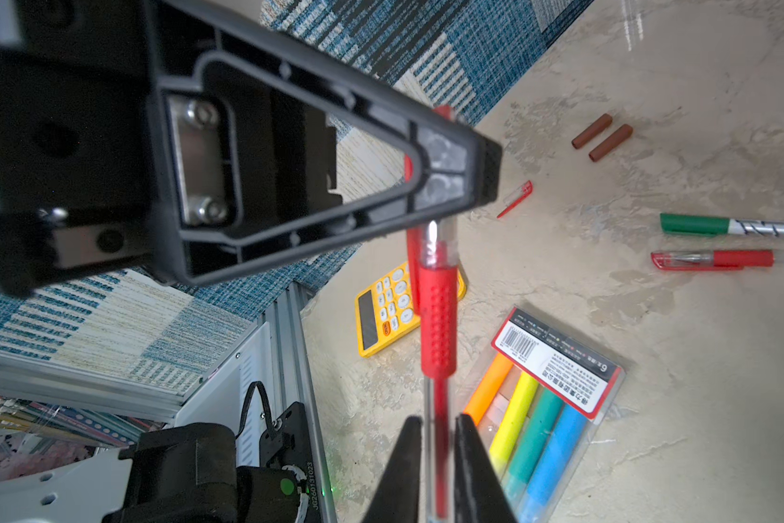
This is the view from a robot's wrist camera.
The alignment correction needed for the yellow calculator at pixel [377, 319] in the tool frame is 6.6 cm to the left and 14.1 cm down.
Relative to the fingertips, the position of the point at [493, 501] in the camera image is lower.
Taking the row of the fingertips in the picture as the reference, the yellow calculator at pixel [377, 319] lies above it.
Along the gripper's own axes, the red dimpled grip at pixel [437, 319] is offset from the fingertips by 0.1 cm to the right, 3.2 cm up and 1.0 cm forward.
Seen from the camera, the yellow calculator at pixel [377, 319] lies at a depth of 36.9 cm.
